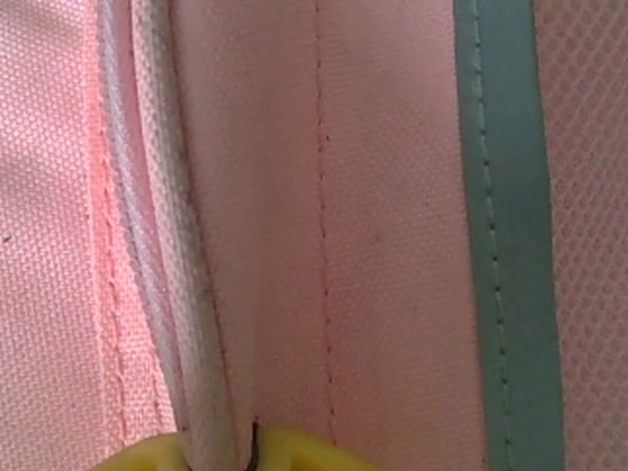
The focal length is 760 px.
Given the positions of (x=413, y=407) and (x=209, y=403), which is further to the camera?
(x=413, y=407)

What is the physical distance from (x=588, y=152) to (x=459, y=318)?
0.028m

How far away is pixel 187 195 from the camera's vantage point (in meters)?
0.082

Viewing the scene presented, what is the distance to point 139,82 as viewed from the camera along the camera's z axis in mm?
83

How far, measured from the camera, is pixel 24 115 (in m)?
0.099

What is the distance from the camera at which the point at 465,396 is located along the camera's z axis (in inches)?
4.13

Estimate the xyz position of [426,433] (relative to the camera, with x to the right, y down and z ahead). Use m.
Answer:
(0.014, 0.026, 0.105)

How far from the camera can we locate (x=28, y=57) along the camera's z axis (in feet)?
0.326

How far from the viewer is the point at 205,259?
3.25 inches

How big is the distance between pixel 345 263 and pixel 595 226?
3.4 centimetres

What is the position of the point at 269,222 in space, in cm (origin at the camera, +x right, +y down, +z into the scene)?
(-0.6, -0.2, 9.6)

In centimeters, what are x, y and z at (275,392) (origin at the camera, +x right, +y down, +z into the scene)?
(-0.5, 1.9, 9.7)

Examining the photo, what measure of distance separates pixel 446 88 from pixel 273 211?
0.029 m

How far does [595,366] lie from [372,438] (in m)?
0.031

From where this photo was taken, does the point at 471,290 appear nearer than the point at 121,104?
No

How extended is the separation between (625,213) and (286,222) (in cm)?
4.6

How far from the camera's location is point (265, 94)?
0.094 meters

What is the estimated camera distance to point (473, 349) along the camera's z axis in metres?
0.104

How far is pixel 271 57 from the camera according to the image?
96 millimetres

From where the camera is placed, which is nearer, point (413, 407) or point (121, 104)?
point (121, 104)
